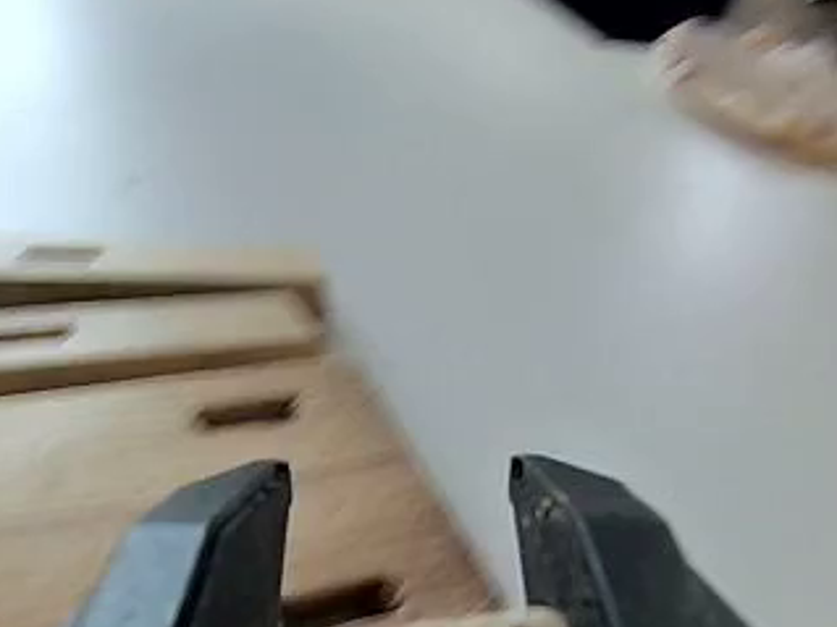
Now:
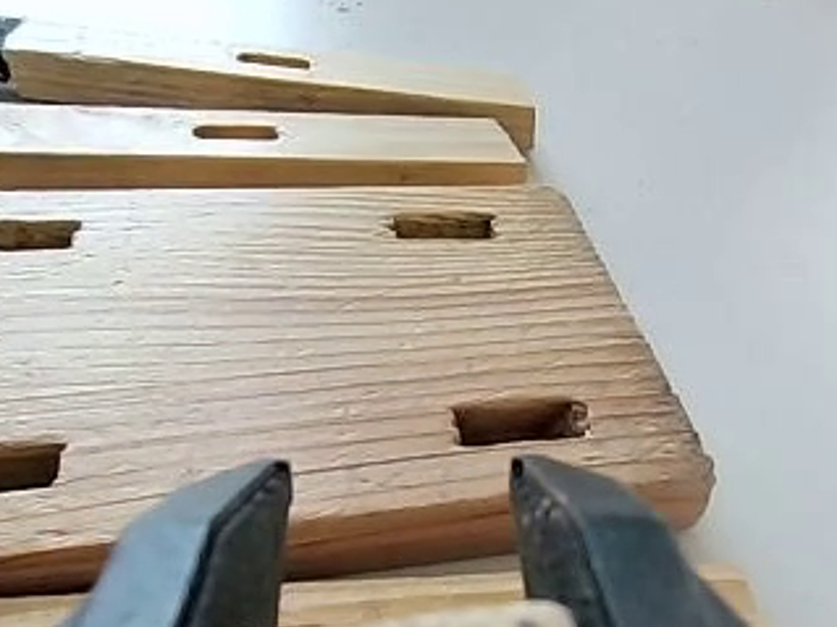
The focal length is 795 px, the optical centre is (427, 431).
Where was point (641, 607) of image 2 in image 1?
on the gripper
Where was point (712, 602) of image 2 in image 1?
on the gripper
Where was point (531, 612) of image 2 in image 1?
on the gripper
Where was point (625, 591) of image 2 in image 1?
on the gripper
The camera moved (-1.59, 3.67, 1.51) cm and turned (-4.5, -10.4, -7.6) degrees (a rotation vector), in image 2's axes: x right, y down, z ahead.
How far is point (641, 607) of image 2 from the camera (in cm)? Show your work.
In image 1: it moves with the camera, so can't triangulate
Depth by eye: about 6.6 cm
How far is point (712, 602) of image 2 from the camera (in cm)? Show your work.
In image 1: it moves with the camera, so can't triangulate
Depth by eye: about 6.7 cm
